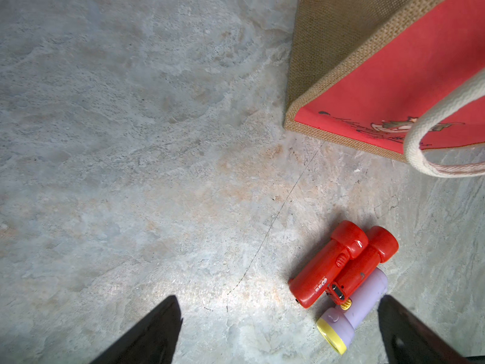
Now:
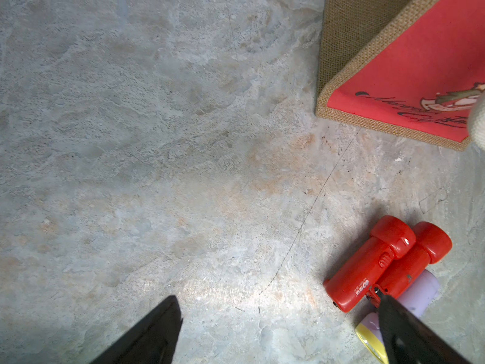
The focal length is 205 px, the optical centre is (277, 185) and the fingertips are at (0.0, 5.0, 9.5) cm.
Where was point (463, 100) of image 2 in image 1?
[404, 126]
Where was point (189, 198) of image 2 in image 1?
[159, 203]
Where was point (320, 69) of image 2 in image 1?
[289, 86]
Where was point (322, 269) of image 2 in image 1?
[287, 269]
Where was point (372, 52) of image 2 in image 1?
[330, 82]
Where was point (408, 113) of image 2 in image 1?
[364, 131]
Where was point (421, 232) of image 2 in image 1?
[373, 235]
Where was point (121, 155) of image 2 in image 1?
[89, 160]
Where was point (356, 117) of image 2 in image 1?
[320, 131]
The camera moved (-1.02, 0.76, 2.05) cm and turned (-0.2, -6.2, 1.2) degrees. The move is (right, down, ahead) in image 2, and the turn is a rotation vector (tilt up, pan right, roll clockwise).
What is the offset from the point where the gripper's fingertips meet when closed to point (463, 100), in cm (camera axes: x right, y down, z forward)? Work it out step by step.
Match in image 1: (404, 126)
Lens distortion: small
With the camera's turn undone = (404, 126) rotated by (0.2, 6.2, -1.2) degrees = (436, 117)
Disparity in x = 436 - 463 = -27 px
Pixels from centre = 436 - 277 = 159 px
Depth = (focal length * move right - pixels from centre * move ahead) / disparity = (205 * (-1.02) - 159 * 2.05) / (-27) = (-209.1 - 325.95) / (-27) = -535.05 / (-27) = 19.8 cm
Right of the camera ≈ 18.0 cm
Down from the camera ≈ -7.8 cm
Offset = (right, down, depth) - fingertips = (18.0, -7.8, 19.8) - (0.0, 5.0, 9.5) = (18.0, -12.8, 10.3) cm
Between the fingers? no
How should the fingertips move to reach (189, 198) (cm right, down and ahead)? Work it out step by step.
Match in image 1: (159, 203)
Lens distortion: small
With the camera's turn undone = (159, 203) rotated by (0.2, 6.2, -1.2) degrees = (187, 203)
Disparity in y = 203 - 198 = 5 px, too small to triangulate
Depth by eye ≈ 22.4 cm
Right of the camera = (x - centre x) * depth / focal length = (189 - 277) * 22.4 / 205 = -9.6 cm
Down from the camera = (y - centre y) * depth / focal length = (198 - 185) * 22.4 / 205 = 1.4 cm
Offset = (right, down, depth) - fingertips = (-9.6, 1.4, 22.4) - (0.0, 5.0, 9.5) = (-9.6, -3.6, 12.9) cm
Between the fingers? no
